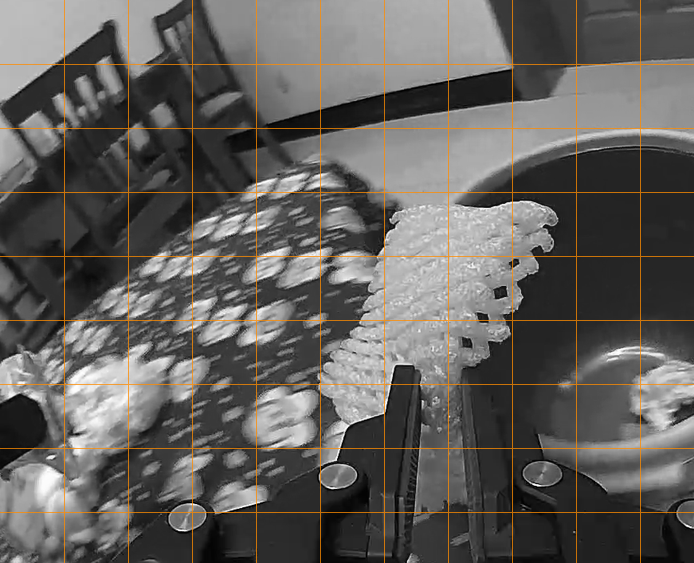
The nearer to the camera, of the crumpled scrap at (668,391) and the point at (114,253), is the crumpled scrap at (668,391).
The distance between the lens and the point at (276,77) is 2.20 meters.
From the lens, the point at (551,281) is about 0.40 meters away.
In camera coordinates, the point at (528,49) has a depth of 1.42 meters.
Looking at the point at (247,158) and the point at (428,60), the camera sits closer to the point at (428,60).
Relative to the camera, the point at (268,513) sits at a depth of 0.07 meters.
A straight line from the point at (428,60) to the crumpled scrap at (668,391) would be 1.63 meters long.
